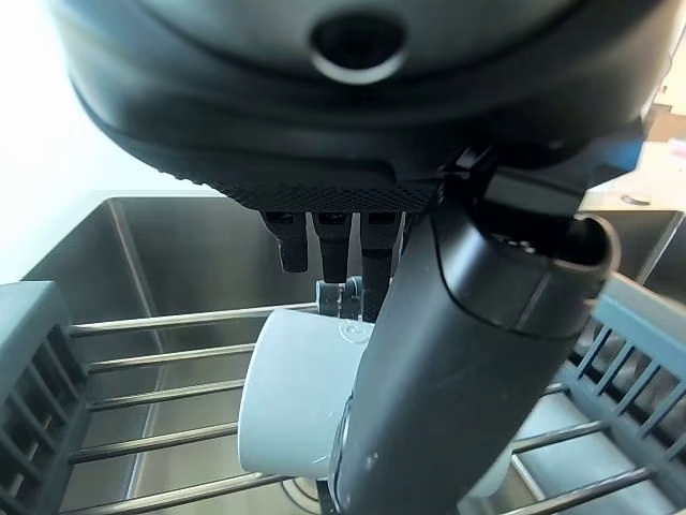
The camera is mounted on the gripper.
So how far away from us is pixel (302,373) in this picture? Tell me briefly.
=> 128 millimetres.
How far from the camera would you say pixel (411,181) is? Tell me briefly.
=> Close to 71 millimetres.
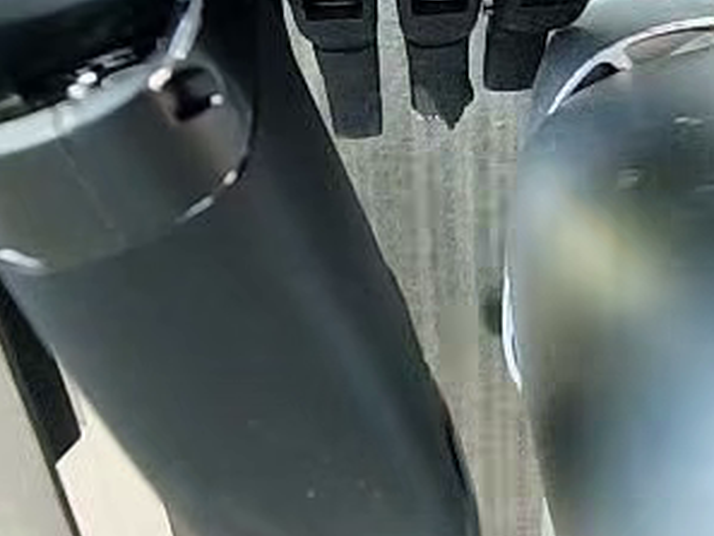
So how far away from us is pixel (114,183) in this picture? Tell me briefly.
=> 65 millimetres.
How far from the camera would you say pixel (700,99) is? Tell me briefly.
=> Close to 105 millimetres.
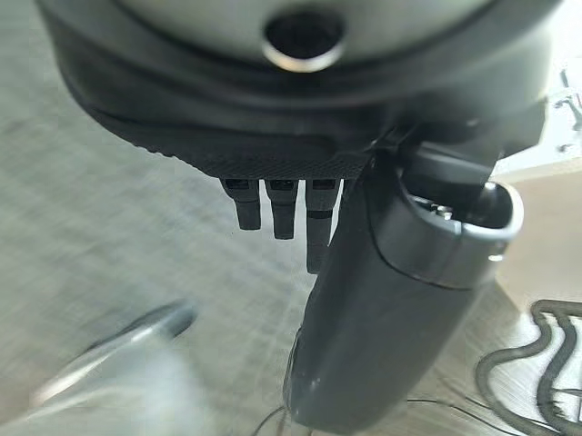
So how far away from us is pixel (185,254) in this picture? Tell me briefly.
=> 579 millimetres.
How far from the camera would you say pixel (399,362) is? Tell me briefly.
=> Close to 80 millimetres.
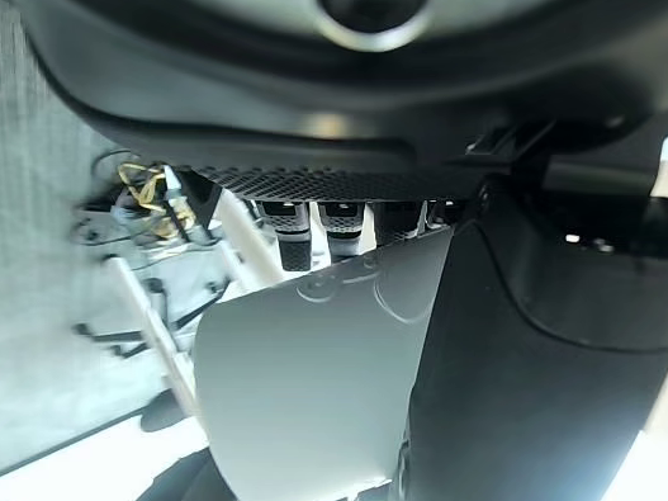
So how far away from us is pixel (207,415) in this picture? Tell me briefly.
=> 112 millimetres.
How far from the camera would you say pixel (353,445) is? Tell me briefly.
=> Close to 109 millimetres.
